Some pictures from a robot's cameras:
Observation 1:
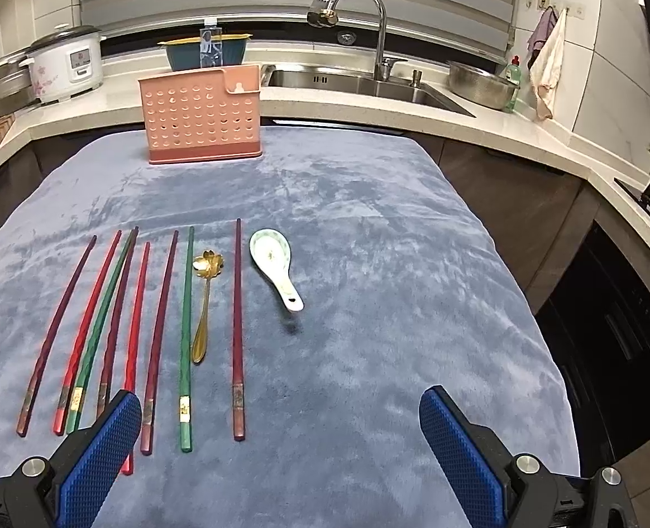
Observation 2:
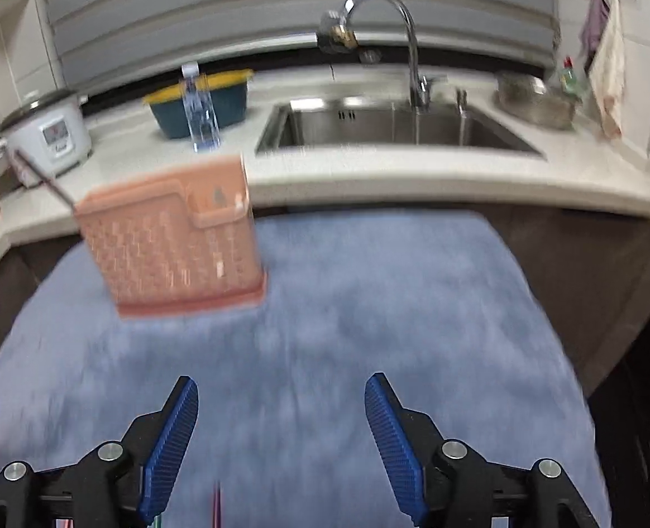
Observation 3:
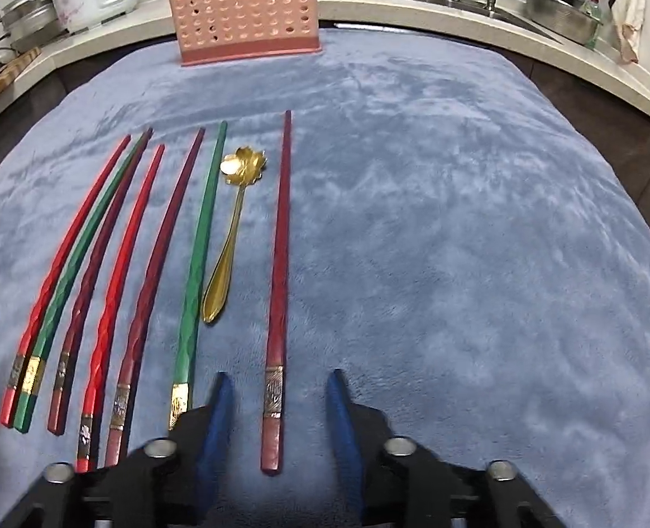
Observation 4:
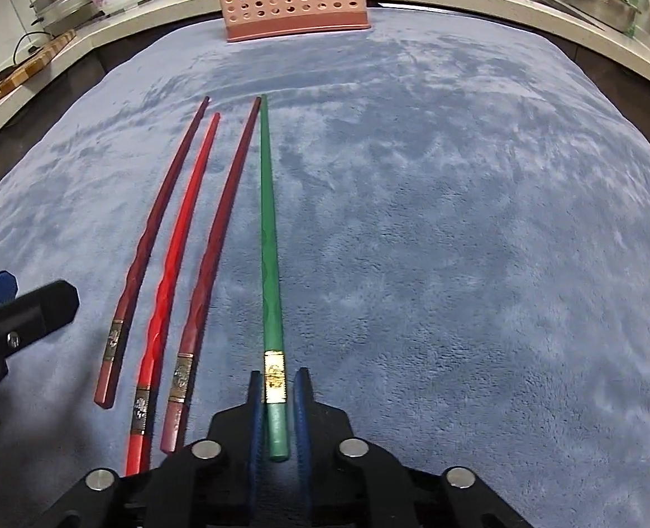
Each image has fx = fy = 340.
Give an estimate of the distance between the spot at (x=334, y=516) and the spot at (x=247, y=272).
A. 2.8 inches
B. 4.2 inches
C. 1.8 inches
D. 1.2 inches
B
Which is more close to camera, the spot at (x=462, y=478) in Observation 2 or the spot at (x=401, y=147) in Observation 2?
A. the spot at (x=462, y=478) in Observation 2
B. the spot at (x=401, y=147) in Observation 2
A
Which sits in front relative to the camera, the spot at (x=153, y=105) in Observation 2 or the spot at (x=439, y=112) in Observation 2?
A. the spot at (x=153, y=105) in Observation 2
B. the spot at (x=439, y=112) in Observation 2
A
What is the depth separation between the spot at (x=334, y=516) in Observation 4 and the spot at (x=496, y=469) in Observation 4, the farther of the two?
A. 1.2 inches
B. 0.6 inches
A
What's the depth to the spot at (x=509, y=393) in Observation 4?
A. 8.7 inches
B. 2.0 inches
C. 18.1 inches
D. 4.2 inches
D
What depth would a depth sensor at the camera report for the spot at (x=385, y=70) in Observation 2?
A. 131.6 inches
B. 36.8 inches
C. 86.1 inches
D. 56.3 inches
B
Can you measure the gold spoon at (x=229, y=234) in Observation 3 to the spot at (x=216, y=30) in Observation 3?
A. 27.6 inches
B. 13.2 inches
B
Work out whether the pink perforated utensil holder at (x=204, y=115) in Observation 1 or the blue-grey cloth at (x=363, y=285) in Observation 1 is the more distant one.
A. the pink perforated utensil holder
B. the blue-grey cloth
A
